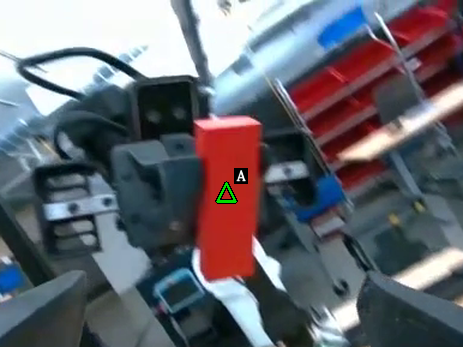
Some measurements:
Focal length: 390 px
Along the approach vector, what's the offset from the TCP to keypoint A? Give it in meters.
~0.075 m

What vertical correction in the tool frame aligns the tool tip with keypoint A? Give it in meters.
0.004 m up

